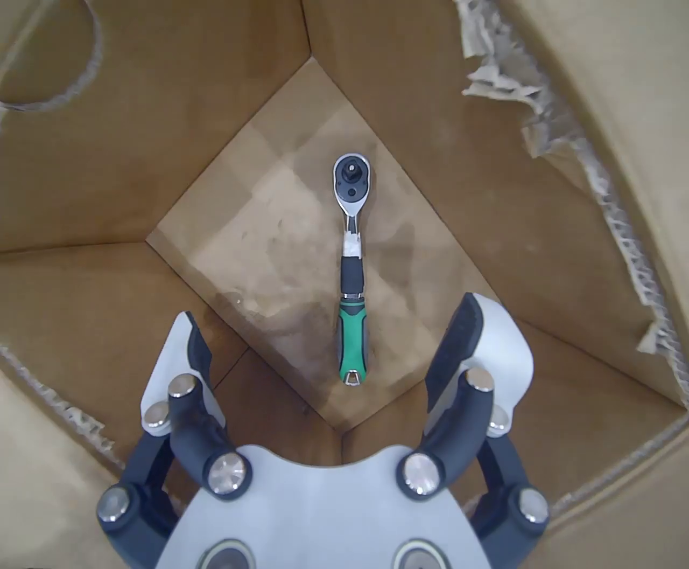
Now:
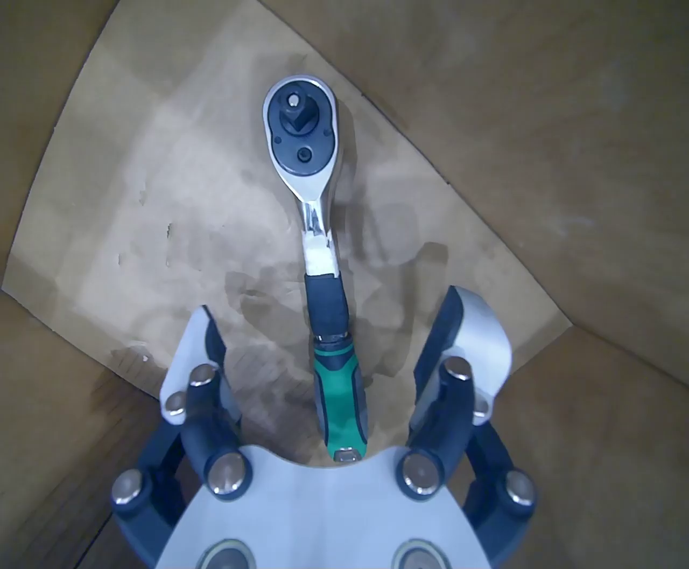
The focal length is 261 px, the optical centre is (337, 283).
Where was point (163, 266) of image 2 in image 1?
[238, 264]
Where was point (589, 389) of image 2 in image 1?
hidden
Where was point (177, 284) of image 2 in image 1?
[245, 276]
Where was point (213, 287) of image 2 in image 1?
[268, 279]
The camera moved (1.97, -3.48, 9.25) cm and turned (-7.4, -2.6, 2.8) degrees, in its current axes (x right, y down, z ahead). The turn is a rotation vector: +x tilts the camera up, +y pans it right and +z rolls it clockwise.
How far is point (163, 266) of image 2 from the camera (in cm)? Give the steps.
Same point in image 1: (238, 264)
Lens distortion: small
With the camera's turn undone = (238, 264) rotated by (7.4, 2.6, -2.8) degrees = (248, 235)
Parallax in x = 248 - 163 = 85 px
Pixels from centre = 248 - 337 = -89 px
Depth = (focal length · move right - pixels from centre · move ahead) / parallax = (261 · 1.97 - (-89) · 9.25) / 85 = (514.17 - (-823.25)) / 85 = 1337.42 / 85 = 15.7 cm
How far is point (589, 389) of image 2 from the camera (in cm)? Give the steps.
Same point in image 1: hidden, so can't triangulate
Estimated depth ≈ 13.3 cm
